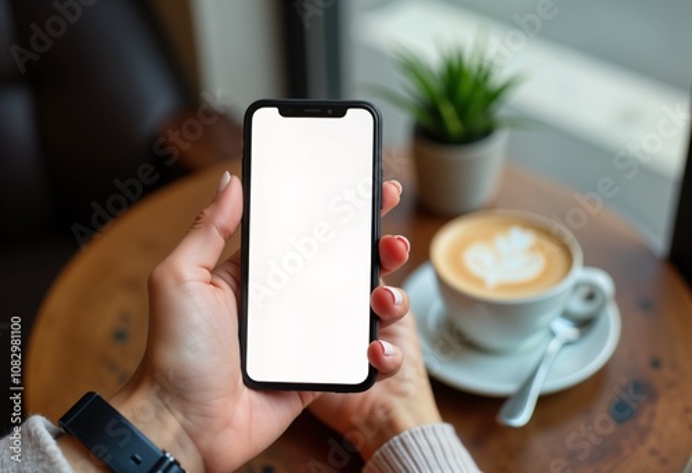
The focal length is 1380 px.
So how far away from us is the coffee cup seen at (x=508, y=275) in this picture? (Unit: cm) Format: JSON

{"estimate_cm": 93.1}

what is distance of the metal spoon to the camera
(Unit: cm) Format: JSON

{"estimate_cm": 93.6}

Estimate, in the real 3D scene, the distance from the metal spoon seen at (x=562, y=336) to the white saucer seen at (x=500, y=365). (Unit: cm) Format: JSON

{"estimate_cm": 4.7}

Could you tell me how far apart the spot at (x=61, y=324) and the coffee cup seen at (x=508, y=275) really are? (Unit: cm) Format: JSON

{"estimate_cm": 32.2}

